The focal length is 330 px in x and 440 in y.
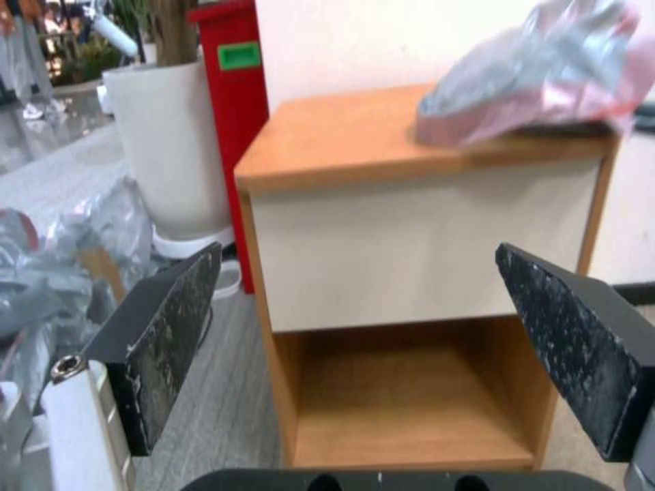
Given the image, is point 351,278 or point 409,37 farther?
point 409,37

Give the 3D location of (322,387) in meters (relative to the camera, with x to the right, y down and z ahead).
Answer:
(-0.007, 0.201, 0.616)

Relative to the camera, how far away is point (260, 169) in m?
0.343

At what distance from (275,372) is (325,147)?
0.757 feet

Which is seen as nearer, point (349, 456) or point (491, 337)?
point (349, 456)

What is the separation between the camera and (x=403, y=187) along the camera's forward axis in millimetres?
343

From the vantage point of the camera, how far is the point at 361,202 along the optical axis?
35.1cm

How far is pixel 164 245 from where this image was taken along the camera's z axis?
1032mm

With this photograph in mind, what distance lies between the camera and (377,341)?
2.255 feet

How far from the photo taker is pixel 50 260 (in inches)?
25.51

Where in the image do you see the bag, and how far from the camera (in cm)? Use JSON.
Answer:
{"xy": [539, 72], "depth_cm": 26.8}

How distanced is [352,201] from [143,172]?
823 mm

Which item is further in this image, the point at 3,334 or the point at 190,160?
the point at 190,160

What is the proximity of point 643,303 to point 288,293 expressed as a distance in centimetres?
91.1

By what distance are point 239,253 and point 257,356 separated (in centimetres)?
25.2

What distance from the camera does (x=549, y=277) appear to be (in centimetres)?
9.2

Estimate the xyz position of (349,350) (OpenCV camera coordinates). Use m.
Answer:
(0.048, 0.163, 0.678)

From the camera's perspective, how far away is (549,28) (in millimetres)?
299
